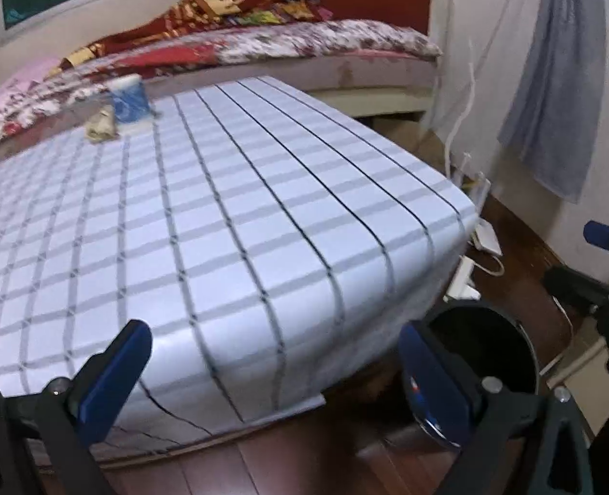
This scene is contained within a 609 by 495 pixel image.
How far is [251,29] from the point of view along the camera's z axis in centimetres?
97.9

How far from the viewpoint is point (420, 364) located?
0.092 m

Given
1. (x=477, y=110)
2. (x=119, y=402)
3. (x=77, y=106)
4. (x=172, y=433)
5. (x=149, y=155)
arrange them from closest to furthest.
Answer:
(x=119, y=402) → (x=172, y=433) → (x=149, y=155) → (x=77, y=106) → (x=477, y=110)

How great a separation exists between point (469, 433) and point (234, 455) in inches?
20.54

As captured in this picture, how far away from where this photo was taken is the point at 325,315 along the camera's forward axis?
0.190 meters

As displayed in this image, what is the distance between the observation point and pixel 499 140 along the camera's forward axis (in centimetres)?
65.8

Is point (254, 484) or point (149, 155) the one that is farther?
point (254, 484)

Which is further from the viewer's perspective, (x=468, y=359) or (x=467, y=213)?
(x=468, y=359)

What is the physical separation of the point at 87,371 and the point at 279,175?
9.23 inches

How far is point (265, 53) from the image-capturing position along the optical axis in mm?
580

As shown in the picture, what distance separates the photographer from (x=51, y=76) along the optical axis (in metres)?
0.758

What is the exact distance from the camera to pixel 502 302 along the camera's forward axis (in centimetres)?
68.8

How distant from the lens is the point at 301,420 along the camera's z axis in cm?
48.9

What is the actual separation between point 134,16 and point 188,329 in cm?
212.1

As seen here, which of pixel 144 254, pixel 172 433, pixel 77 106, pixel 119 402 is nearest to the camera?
pixel 119 402

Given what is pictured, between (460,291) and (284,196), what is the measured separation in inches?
23.27

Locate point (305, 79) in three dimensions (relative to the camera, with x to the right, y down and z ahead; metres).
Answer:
(0.013, -0.435, 0.682)

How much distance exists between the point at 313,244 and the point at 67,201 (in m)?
0.275

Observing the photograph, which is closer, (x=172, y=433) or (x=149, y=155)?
(x=172, y=433)

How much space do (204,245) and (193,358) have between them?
84 mm

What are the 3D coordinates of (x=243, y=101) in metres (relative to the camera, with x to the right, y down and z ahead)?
(-0.097, -0.241, 0.437)

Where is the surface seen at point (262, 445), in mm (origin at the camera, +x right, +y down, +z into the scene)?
(-66, 364, 448)

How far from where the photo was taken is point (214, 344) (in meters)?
0.161
